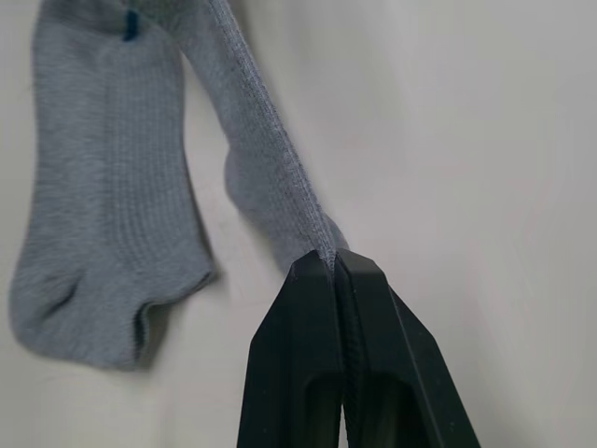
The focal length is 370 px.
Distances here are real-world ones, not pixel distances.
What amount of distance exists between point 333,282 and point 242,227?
9.7 cm

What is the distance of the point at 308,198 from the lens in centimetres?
9.3

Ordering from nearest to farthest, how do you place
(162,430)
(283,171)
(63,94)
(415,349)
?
(415,349) < (283,171) < (162,430) < (63,94)

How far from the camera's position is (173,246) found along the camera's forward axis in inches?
6.47

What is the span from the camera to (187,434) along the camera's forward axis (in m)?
0.145

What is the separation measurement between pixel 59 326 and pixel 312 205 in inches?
5.22

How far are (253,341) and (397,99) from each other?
17.2 centimetres

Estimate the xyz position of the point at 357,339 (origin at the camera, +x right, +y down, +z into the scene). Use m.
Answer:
(0.011, 0.020, 0.063)

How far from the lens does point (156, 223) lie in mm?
168

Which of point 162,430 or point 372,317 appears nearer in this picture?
point 372,317

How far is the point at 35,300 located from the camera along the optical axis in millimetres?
159

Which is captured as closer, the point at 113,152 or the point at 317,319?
the point at 317,319

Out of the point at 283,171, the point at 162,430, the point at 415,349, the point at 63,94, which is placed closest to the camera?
the point at 415,349

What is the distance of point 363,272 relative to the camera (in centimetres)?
7.7

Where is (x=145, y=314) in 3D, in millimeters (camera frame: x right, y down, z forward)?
(-63, 37, 152)

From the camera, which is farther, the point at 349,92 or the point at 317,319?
the point at 349,92

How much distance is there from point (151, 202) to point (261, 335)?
0.411ft

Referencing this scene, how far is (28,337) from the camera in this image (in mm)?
155

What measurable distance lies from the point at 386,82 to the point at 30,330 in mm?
212

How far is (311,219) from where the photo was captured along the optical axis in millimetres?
93

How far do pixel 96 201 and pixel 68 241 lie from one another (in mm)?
22

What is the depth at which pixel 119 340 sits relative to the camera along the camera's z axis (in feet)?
0.502

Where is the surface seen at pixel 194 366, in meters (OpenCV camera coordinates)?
(-0.043, 0.059, 0.153)
